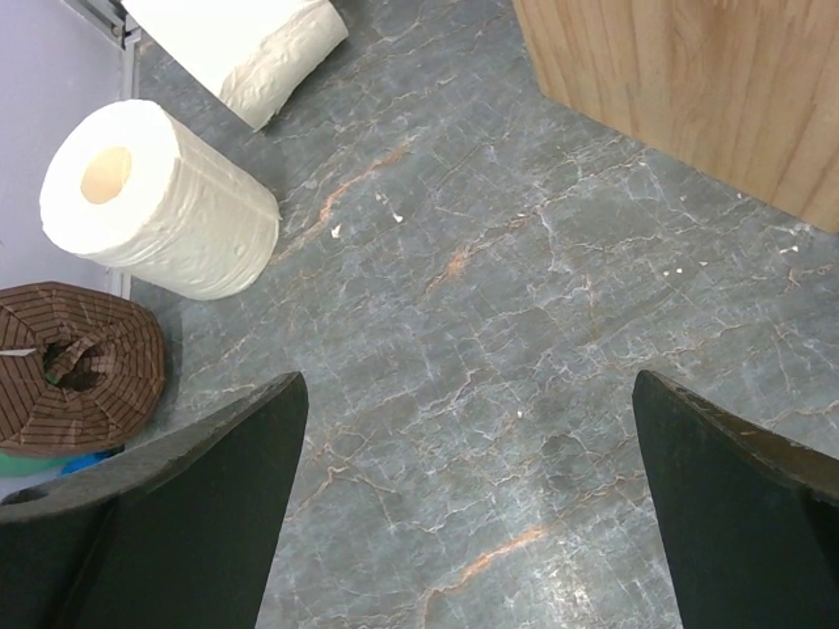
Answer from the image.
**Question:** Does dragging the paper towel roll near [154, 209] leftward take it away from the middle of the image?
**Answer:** Yes.

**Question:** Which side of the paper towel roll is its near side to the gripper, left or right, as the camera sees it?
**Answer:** Right.

